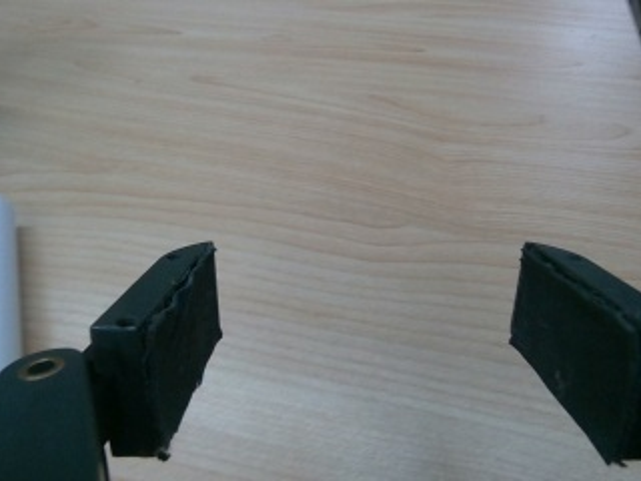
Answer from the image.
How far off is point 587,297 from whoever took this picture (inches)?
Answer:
2.9 inches.
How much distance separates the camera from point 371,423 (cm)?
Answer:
14.7 centimetres.
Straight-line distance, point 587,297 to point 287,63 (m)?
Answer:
0.258 metres.
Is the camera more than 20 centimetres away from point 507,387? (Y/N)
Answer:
N.
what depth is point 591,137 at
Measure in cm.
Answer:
22.7 centimetres.
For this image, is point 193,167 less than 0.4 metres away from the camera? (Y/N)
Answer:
Y.
